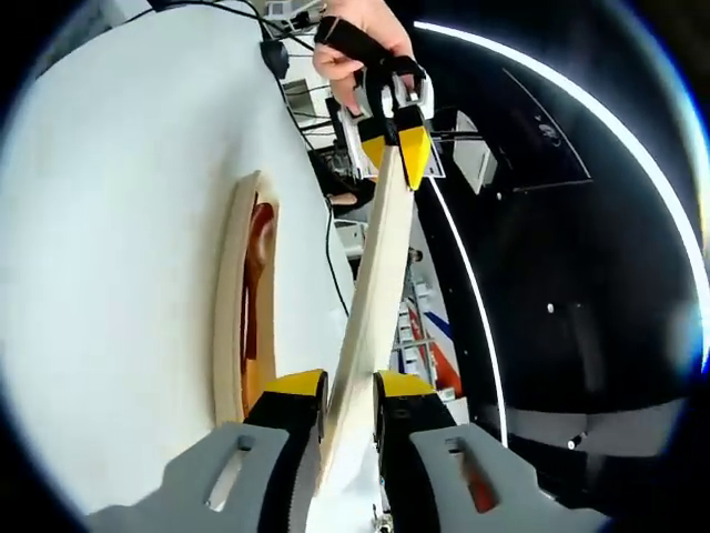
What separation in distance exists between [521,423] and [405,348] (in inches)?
110.42

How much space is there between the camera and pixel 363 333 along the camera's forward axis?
0.352ft

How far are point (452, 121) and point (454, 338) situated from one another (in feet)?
13.91

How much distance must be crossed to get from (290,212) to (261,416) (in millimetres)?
313

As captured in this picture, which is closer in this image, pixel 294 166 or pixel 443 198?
pixel 294 166

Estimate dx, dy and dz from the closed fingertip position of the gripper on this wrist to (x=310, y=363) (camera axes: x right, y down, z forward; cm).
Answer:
(-7.2, 8.6, 18.4)

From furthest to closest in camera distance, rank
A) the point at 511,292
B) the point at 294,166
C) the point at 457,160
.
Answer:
1. the point at 457,160
2. the point at 511,292
3. the point at 294,166

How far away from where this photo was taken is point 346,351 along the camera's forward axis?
0.340 feet

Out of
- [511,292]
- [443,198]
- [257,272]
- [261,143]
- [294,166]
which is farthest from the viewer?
[443,198]

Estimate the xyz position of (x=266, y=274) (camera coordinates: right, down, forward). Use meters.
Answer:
(-0.071, 0.008, 0.185)

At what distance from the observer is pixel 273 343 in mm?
163

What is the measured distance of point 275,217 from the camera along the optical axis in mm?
217

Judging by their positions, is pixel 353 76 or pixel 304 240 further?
pixel 304 240

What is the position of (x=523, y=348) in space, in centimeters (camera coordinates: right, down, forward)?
(230.4, 112.4, 239.7)

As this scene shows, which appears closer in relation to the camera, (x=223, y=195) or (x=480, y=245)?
(x=223, y=195)

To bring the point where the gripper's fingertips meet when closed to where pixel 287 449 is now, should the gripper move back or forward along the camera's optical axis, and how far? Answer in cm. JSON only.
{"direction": "back", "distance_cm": 7.8}

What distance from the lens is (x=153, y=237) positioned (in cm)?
9.1

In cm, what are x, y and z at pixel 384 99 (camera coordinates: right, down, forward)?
(2.7, -13.8, 15.8)

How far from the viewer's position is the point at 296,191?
0.39 metres

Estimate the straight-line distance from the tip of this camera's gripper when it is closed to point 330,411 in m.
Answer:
0.04

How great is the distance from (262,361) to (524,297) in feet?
10.56

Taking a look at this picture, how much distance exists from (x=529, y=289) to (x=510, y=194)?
121.1cm

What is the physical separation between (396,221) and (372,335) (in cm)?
7.1

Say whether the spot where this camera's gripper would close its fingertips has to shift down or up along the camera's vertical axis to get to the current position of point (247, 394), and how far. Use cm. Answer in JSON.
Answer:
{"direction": "down", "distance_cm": 3.7}

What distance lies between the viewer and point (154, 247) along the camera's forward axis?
0.09 m

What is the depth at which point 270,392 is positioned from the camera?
0.08 metres

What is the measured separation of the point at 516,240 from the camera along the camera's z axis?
246.3cm
